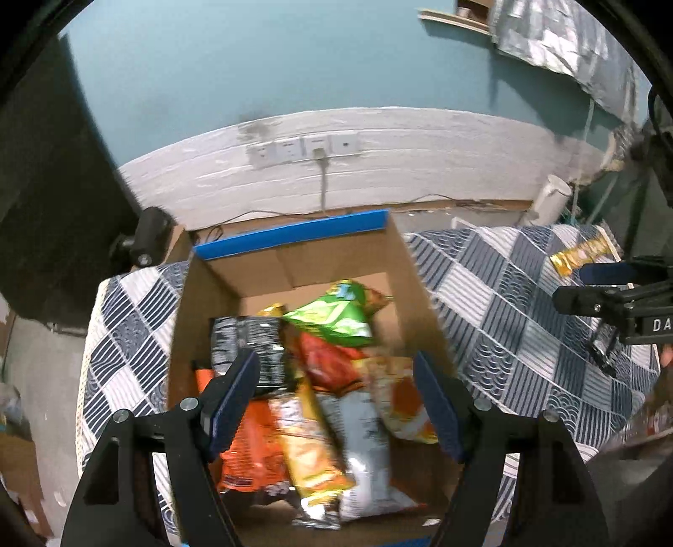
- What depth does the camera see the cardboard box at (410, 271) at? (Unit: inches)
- 8.9 in
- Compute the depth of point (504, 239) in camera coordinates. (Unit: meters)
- 0.357 m
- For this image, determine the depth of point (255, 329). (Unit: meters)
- 0.230 m
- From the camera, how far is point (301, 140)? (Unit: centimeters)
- 68.1 cm
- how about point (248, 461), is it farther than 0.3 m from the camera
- no
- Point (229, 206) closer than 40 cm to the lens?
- no
